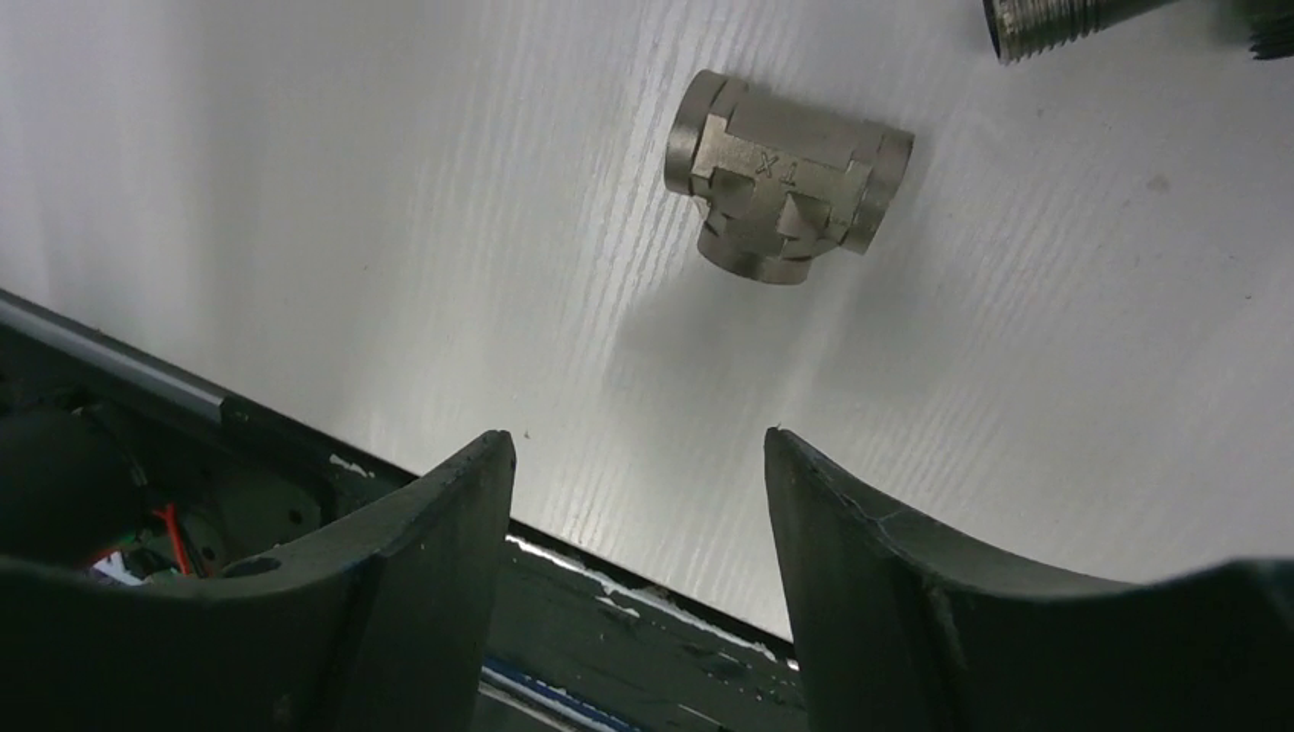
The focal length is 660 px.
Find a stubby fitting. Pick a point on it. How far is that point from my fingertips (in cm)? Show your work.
Where the fingertips would meet: at (636, 442), depth ≈ 15.0 cm
Stubby fitting: at (788, 168), depth ≈ 13.0 cm
Forward = object depth − fingertip depth = 13.0 − 15.0 = -2.0 cm
Right of the fingertips ≈ 3.0 cm
Down from the fingertips ≈ -5.6 cm
Straight-line distance = √(forward² + right² + down²) = √((-2.0)² + 3.0² + (-5.6)²) = 6.7 cm
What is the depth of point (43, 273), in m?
0.24
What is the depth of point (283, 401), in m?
0.23
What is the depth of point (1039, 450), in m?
0.16
